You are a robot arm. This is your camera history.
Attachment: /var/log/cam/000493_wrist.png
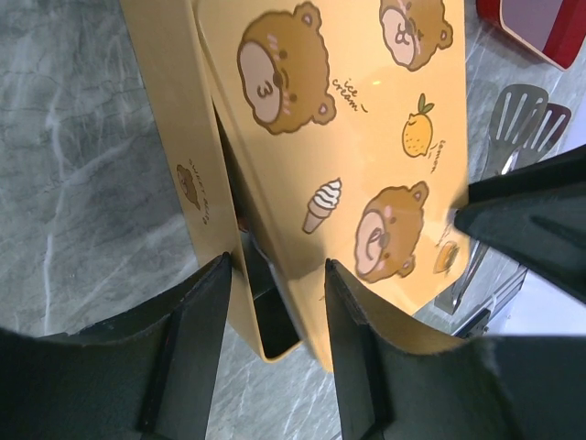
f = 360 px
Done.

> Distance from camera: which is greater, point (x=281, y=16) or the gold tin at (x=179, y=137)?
the gold tin at (x=179, y=137)
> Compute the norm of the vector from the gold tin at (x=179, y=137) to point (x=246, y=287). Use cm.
6.4 centimeters
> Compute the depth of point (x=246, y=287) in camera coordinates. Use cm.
14.6 centimeters
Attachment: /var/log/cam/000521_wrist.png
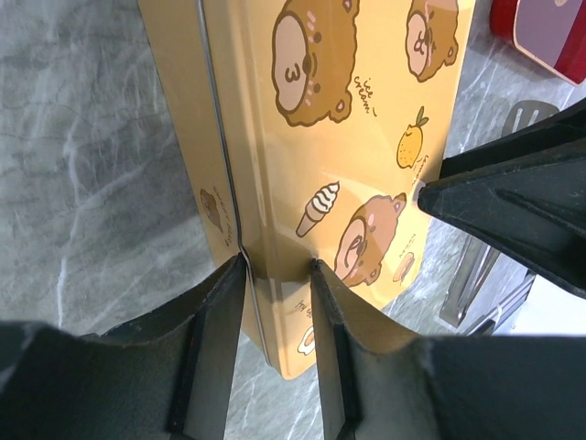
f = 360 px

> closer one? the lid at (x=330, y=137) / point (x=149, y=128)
the lid at (x=330, y=137)
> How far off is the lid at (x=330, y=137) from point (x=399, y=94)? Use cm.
3.8 centimeters
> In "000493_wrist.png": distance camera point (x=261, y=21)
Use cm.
10.5 centimeters
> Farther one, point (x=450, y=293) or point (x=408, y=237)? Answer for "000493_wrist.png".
point (x=450, y=293)
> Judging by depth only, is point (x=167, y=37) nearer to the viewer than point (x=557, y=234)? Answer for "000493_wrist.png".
yes
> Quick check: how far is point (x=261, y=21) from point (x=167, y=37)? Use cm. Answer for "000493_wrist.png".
3.0 centimeters
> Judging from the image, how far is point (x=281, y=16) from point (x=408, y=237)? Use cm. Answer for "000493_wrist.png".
11.9 centimeters
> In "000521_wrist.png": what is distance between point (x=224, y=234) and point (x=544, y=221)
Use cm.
13.7 centimeters
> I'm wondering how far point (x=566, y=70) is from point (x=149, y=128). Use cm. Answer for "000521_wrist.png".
46.0 centimeters
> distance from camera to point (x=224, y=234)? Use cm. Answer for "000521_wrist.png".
15.2 centimeters
